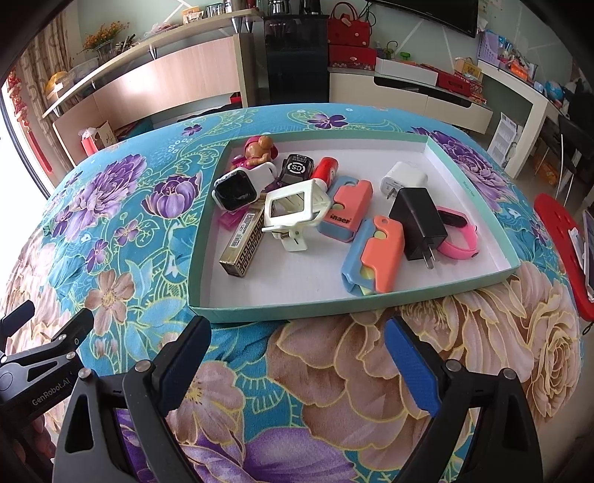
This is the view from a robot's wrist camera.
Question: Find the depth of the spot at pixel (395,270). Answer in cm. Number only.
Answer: 15.7

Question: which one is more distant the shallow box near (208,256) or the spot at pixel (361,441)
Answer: shallow box near (208,256)

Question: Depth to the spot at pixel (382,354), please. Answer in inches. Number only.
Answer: 5.5

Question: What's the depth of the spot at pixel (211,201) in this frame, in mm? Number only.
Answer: 208

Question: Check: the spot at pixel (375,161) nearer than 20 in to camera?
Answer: yes

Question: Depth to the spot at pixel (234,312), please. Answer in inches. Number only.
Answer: 5.5

